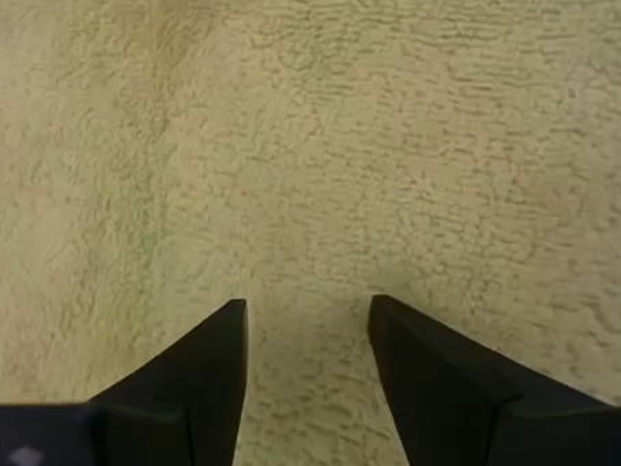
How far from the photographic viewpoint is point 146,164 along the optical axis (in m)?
0.13

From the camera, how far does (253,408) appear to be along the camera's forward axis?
11.6cm

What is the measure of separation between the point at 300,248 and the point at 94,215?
6.6cm

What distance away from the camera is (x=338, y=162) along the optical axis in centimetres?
11.7

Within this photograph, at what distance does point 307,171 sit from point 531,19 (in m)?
0.06

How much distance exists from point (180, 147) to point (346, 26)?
0.06 metres

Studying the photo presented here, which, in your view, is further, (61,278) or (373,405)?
(61,278)

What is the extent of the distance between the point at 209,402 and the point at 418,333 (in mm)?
41

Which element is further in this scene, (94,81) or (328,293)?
(94,81)

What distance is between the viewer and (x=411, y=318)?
9.2 centimetres

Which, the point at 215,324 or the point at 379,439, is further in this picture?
the point at 379,439

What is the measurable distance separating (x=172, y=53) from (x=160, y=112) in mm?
18

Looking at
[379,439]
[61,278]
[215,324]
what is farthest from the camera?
[61,278]

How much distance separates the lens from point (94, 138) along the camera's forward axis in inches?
5.25

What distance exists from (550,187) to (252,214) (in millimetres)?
73

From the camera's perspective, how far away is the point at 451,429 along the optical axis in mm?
71

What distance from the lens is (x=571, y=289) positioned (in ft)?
0.34

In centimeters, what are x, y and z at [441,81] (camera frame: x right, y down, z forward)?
(3.2, -3.8, 11.4)

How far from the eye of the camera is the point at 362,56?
0.390 ft

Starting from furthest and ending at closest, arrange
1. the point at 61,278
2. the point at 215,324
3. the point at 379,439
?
the point at 61,278
the point at 379,439
the point at 215,324

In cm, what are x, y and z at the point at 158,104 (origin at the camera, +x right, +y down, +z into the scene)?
(-4.6, -3.9, 13.0)

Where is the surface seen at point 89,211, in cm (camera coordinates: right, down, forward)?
(-6.9, -0.7, 13.1)

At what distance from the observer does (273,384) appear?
11.5 cm
